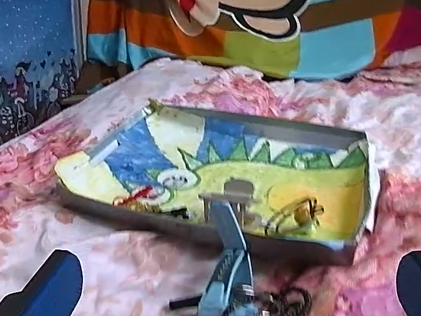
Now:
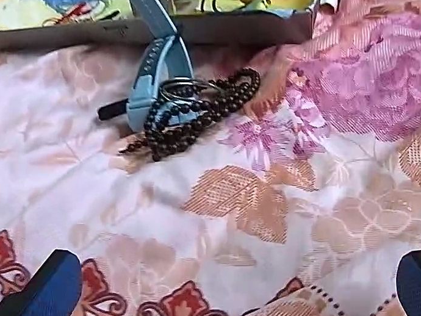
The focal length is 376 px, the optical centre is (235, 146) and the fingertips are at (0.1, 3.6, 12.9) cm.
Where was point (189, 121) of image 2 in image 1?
out of view
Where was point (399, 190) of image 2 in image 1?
out of view
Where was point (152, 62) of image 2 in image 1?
[225, 273]
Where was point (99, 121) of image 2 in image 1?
[168, 310]
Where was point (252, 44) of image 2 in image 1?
[302, 260]
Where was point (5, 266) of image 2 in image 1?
out of view
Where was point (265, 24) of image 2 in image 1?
[317, 251]
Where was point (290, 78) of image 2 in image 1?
[337, 303]
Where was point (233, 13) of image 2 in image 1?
[293, 240]
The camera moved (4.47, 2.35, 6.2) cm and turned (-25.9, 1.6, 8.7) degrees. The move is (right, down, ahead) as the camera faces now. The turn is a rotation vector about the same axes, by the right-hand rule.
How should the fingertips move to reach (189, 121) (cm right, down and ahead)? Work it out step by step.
Match in image 1: out of view, so can't triangulate
Estimated depth ~ 21.3 cm
Right of the camera = (x - centre x) * depth / focal length = (189 - 235) * 21.3 / 376 = -2.6 cm
Down from the camera = (y - centre y) * depth / focal length = (121 - 146) * 21.3 / 376 = -1.4 cm
Offset = (right, down, depth) - fingertips = (-2.6, -1.4, 21.3) - (0.1, 3.6, 12.9) = (-2.7, -5.0, 8.4) cm
Would closing now pinch that exact spot? no
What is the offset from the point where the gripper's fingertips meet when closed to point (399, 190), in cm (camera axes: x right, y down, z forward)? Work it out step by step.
Match in image 1: out of view, so can't triangulate
Estimated depth ~ 17.5 cm
Right of the camera ~ 8.2 cm
Down from the camera ~ 2.2 cm
Offset = (right, down, depth) - fingertips = (8.2, 2.2, 17.5) - (0.1, 3.6, 12.9) = (8.1, -1.4, 4.6) cm
Would closing now pinch that exact spot? no
